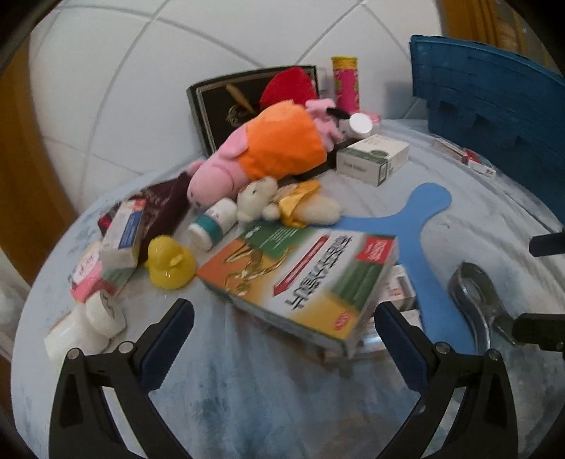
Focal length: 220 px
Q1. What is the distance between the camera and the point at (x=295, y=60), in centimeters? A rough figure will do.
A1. It's roughly 44cm from the lens.

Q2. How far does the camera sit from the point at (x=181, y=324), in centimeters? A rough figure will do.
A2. That's 9cm.

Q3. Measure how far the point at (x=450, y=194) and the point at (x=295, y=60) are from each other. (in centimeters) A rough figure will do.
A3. It's about 51cm.

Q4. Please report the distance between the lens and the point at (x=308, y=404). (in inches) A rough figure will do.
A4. The depth is 4in.

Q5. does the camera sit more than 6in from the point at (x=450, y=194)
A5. yes

